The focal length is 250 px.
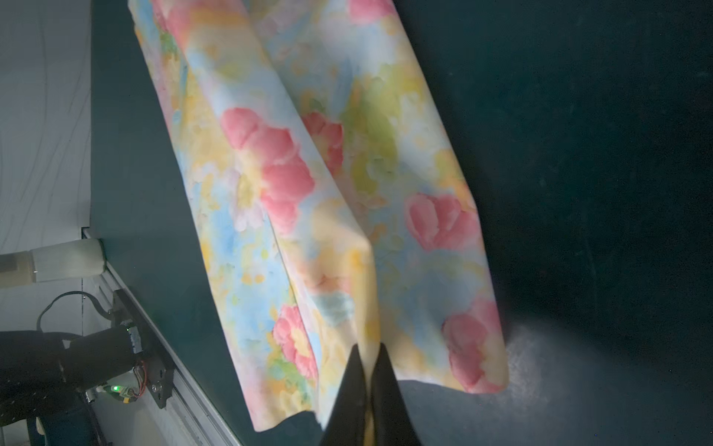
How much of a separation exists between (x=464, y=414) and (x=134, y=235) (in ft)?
1.557

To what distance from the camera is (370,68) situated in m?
0.124

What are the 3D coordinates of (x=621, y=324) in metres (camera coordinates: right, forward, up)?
(0.103, 0.101, -0.041)

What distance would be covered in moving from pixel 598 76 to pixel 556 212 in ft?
0.174

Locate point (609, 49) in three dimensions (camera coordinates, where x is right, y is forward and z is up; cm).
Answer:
(9.6, 9.8, 6.2)

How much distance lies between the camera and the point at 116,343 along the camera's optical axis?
33.7 centimetres

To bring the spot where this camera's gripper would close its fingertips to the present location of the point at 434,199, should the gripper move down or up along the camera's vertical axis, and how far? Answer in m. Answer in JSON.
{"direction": "up", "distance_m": 0.058}

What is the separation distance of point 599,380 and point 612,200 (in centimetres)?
7.1

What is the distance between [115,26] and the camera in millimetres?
373

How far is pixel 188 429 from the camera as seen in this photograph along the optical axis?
1.013 ft

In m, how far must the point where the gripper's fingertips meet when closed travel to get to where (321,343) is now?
0.032

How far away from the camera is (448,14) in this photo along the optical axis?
127 millimetres

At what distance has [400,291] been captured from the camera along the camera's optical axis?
0.386ft

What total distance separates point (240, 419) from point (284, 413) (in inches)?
4.66

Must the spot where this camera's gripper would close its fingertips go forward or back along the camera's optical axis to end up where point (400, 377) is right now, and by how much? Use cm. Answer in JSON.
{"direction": "forward", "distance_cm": 2.5}

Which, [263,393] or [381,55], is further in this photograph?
[263,393]

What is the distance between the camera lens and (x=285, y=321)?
0.162 m

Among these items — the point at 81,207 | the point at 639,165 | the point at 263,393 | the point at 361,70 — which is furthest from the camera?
the point at 81,207

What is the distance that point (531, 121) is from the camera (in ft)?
0.369

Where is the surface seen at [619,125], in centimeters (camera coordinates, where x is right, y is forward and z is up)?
(10.0, 9.8, 3.4)

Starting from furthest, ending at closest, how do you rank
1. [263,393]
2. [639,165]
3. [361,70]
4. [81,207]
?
1. [81,207]
2. [263,393]
3. [361,70]
4. [639,165]

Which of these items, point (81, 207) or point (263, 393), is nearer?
point (263, 393)

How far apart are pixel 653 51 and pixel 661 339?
3.99 inches

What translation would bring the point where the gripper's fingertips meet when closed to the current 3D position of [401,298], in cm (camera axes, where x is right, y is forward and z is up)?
(1.8, 2.3, 1.5)

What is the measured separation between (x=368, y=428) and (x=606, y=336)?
107 millimetres

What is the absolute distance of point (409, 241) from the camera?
119 mm

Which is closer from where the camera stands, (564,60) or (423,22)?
(564,60)
